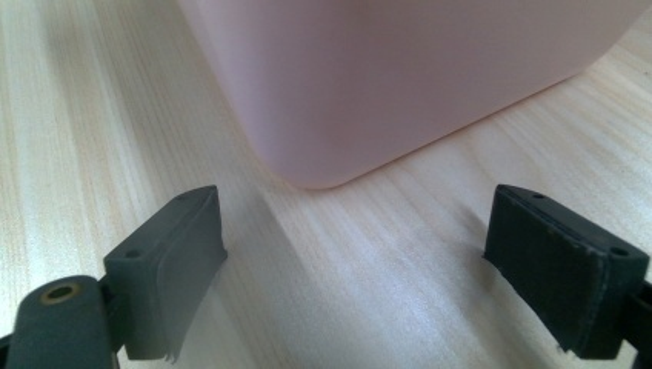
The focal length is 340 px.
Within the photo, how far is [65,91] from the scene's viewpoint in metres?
0.180

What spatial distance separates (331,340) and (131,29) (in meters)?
0.213

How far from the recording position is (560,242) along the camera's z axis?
0.235 ft

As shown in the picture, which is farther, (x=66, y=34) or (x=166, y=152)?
(x=66, y=34)

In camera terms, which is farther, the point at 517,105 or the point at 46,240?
the point at 517,105

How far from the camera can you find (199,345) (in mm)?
113

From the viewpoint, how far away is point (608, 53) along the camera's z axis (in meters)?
0.182

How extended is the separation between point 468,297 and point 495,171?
0.059m

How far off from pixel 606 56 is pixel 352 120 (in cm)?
17.0

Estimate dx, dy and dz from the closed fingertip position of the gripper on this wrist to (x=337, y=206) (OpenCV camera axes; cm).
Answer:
(-0.4, 0.3, 2.7)

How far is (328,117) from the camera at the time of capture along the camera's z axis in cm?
10.3

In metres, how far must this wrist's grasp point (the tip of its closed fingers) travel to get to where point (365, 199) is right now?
0.030

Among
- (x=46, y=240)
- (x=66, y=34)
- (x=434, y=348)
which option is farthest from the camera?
(x=66, y=34)

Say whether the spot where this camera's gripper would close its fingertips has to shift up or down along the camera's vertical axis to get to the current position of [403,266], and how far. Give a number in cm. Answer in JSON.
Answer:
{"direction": "down", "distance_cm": 2.5}

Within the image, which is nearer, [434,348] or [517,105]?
[434,348]

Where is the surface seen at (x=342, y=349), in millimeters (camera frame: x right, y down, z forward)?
(6, 56, 112)

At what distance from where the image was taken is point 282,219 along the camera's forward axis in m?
0.138

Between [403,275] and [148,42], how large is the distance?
0.195 m

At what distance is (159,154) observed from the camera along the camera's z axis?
0.157m

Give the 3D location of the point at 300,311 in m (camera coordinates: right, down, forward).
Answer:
(-0.009, 0.045, 0.119)

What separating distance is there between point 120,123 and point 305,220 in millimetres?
110

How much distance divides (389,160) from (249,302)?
0.256 feet

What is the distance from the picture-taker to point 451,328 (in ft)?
0.377

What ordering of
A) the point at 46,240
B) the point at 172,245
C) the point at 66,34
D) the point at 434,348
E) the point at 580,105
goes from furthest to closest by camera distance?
1. the point at 66,34
2. the point at 580,105
3. the point at 46,240
4. the point at 434,348
5. the point at 172,245

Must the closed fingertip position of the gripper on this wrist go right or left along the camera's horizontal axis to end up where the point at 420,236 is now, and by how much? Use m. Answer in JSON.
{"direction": "right", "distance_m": 0.029}

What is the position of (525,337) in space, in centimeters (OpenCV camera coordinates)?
(5.7, 4.4, 9.5)

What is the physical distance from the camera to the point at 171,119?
0.551ft
